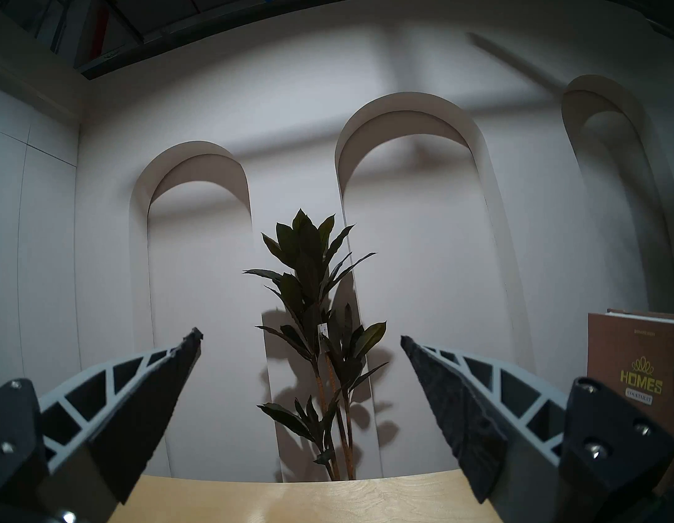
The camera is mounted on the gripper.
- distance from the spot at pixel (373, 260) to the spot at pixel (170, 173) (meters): 1.44
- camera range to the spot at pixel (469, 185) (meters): 1.71
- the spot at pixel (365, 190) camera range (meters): 1.76
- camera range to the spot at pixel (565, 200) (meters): 1.46
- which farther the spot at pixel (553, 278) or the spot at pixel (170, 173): spot at pixel (170, 173)
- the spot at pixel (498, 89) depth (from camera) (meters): 1.57
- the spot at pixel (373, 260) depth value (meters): 1.71
